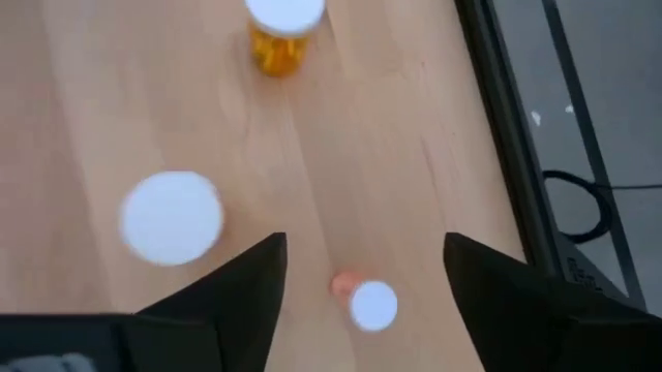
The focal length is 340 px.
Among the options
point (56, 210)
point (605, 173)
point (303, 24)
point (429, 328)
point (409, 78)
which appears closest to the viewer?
point (303, 24)

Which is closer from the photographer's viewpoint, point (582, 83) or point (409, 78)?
point (409, 78)

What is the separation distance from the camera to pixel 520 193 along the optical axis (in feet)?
0.871

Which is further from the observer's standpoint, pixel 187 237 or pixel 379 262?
pixel 379 262

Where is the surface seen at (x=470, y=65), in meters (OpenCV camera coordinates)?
(0.115, -0.102, 0.280)

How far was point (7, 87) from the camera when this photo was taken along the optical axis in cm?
20.5

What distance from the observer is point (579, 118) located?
4.386 feet

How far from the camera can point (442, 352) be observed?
0.246 meters

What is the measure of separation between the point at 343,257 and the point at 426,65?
0.167 m

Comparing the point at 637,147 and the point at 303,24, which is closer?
the point at 303,24

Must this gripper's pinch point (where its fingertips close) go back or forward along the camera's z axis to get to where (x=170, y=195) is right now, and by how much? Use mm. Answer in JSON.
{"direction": "forward", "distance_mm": 50}

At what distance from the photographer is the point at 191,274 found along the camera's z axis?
216mm

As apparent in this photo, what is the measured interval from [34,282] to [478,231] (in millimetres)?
300

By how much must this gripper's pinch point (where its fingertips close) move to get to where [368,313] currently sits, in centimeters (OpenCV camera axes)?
(0.8, 4.7, 6.5)

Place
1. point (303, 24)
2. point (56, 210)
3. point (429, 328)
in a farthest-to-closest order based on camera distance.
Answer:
point (429, 328)
point (56, 210)
point (303, 24)

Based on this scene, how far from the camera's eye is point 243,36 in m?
0.241

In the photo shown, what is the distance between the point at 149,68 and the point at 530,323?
0.250 m

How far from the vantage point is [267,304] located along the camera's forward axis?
0.278 ft

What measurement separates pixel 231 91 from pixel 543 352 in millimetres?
227

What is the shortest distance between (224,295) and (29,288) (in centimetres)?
20.9

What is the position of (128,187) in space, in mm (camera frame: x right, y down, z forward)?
(-131, 0, 214)

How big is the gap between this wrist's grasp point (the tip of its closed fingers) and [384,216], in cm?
14.2

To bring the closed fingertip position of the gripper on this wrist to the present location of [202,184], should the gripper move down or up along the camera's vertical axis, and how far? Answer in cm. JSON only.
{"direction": "up", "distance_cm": 2.0}

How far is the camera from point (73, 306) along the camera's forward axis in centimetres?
20.0

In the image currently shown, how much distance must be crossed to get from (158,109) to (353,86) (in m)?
0.138

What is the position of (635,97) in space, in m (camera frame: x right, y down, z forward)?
(1.291, -0.384, 1.419)

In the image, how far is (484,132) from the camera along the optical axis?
0.276m
